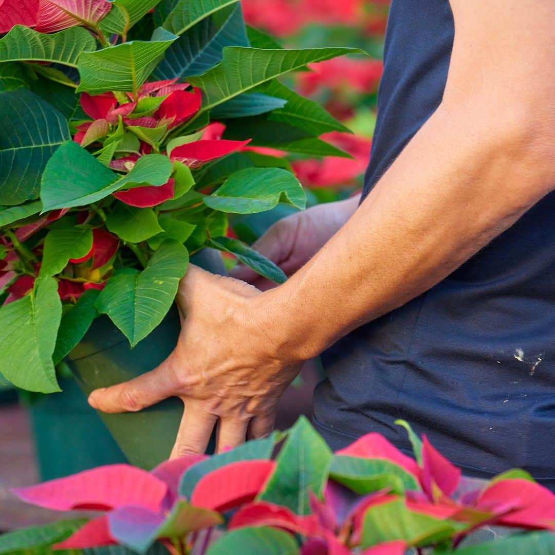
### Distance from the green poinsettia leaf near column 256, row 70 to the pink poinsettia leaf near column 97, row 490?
about 42.9 centimeters

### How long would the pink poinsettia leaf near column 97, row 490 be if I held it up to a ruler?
about 8.6 centimeters

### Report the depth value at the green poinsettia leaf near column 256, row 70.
about 95.6 centimeters

